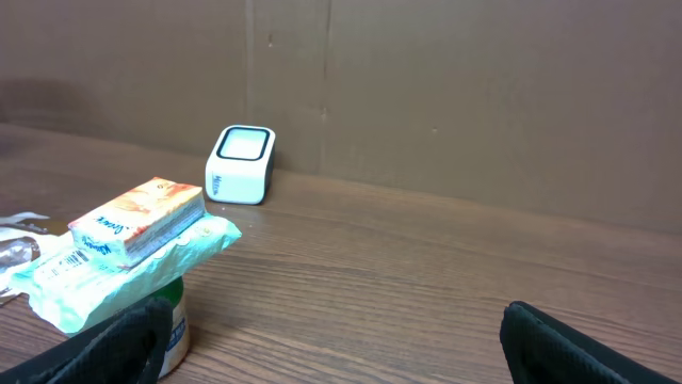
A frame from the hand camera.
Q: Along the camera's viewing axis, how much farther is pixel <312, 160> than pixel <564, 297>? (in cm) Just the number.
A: 25.5
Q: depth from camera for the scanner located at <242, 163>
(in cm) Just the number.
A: 50.9
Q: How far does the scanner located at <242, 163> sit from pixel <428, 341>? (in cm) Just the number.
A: 34.5
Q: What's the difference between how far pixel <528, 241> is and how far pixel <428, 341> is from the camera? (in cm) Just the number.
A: 17.4
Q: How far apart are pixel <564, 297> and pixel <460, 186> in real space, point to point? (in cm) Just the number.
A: 24.7
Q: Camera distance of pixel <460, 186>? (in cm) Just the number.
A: 59.5
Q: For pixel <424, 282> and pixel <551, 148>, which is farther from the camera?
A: pixel <551, 148>
